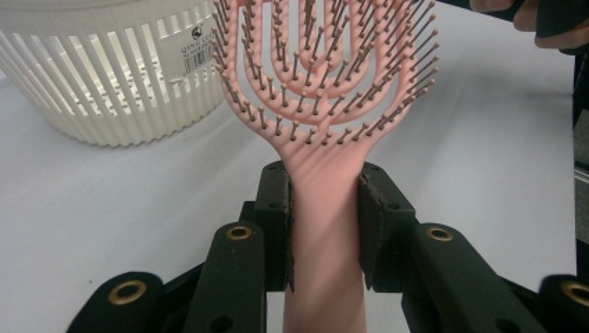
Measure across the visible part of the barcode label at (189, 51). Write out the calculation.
Physical size ≈ 2.6 cm
Opposite edges: (180, 31), (198, 69)
Size in pixels = √((198 − 180)² + (69 − 31)²) = 42 px
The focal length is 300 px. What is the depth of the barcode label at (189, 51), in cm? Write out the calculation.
Distance = focal length × physical size ÷ size in pixels = 300 × 2.6 ÷ 42 = 18.6 cm
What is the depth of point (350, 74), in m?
0.081
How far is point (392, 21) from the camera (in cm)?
8.8
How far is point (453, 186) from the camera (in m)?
0.213
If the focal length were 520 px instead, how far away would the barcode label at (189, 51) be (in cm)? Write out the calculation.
Distance = focal length × physical size ÷ size in pixels = 520 × 2.6 ÷ 42 = 32.2 cm
